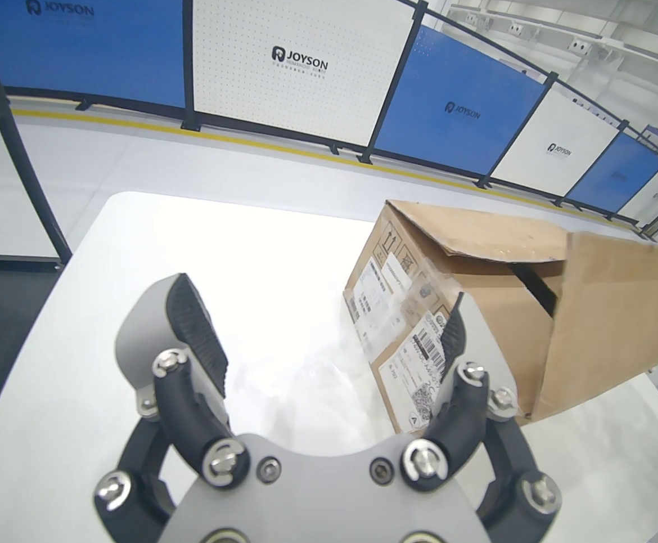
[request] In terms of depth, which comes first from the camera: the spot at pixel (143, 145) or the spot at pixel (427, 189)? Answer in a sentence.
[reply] The spot at pixel (143, 145) sits closer.
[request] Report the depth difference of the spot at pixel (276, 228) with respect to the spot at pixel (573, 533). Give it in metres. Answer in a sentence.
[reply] The spot at pixel (276, 228) sits 0.22m further back.
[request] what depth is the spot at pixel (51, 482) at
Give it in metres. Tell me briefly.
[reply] Roughly 0.18m from the viewpoint.
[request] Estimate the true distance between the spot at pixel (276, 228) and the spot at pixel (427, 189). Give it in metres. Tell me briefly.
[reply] Roughly 2.36m in a straight line.
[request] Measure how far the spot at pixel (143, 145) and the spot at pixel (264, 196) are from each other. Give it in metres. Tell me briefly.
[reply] 0.88m
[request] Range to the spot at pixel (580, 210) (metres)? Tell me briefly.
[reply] 3.53m, roughly.
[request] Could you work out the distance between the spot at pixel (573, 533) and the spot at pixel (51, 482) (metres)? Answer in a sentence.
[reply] The distance is about 0.52m.
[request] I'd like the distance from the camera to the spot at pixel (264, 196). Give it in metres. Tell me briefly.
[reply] About 1.71m.
